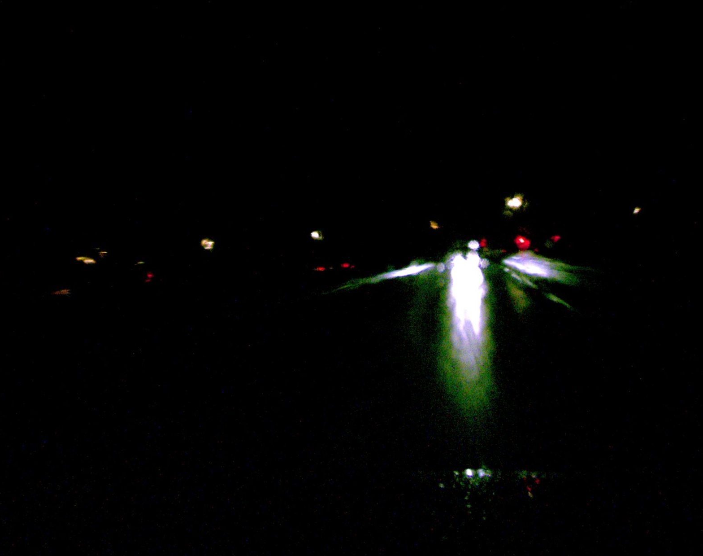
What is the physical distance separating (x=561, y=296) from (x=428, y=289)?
706cm

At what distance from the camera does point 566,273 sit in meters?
11.7

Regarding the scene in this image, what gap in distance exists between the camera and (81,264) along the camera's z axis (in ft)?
201

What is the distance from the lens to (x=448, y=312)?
11475 millimetres

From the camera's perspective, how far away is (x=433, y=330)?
8993 millimetres

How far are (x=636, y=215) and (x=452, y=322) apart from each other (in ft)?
269

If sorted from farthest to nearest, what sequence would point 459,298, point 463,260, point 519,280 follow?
point 463,260, point 519,280, point 459,298

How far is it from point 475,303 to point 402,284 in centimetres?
958

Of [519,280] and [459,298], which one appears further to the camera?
[519,280]

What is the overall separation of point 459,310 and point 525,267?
12262 mm

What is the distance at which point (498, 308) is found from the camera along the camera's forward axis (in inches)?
468

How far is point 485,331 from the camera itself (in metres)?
8.56

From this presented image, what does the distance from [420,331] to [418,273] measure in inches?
775

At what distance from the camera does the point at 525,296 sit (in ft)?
47.0

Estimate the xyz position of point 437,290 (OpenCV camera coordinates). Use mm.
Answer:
(3966, 568, 17698)

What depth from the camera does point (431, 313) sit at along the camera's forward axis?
37.4 ft

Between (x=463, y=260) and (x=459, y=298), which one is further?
(x=463, y=260)

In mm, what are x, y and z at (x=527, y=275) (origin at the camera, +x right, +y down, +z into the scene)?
(10195, -106, 22140)

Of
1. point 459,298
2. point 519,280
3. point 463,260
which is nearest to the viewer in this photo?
point 459,298

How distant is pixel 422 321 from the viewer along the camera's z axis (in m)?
10.1

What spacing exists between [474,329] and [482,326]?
16.0 inches

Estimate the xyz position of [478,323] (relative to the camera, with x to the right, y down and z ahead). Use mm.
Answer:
(3128, 1102, 9515)
